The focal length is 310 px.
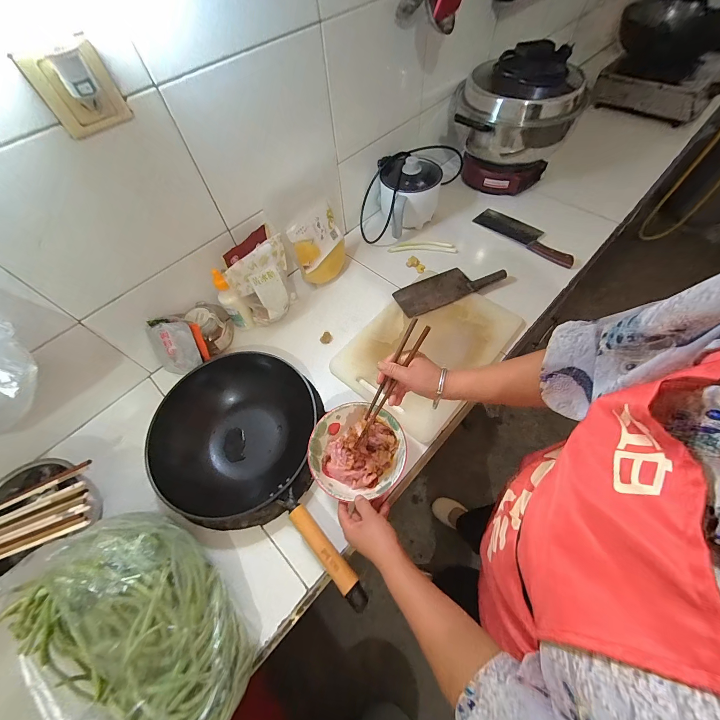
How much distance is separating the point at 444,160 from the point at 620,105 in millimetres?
662

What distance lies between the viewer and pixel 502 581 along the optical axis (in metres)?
0.404

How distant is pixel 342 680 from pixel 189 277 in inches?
50.56

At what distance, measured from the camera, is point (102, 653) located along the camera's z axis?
0.419m

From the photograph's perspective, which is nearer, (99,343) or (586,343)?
(586,343)

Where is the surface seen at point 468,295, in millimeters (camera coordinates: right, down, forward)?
(267, -159, 760)

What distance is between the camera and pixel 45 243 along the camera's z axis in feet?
1.608

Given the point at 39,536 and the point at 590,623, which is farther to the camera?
the point at 39,536

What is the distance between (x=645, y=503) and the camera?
0.208 m

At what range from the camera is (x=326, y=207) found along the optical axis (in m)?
0.753

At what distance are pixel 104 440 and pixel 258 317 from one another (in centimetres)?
42.2

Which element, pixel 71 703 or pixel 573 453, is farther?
pixel 71 703

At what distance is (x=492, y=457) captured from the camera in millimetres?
1308

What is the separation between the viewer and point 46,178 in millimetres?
460

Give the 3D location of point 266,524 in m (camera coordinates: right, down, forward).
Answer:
(-0.170, 0.300, 0.563)

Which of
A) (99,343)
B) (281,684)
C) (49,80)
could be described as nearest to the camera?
(49,80)

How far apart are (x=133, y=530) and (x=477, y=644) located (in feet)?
1.612

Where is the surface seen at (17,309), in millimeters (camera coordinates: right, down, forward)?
(-544, -80, 490)

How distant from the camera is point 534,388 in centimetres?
42.0

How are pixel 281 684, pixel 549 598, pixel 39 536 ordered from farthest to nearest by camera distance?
1. pixel 281 684
2. pixel 39 536
3. pixel 549 598

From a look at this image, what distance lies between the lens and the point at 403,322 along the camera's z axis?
0.746 meters

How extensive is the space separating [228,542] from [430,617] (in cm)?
37.4

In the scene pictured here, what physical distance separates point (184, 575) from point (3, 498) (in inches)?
15.12
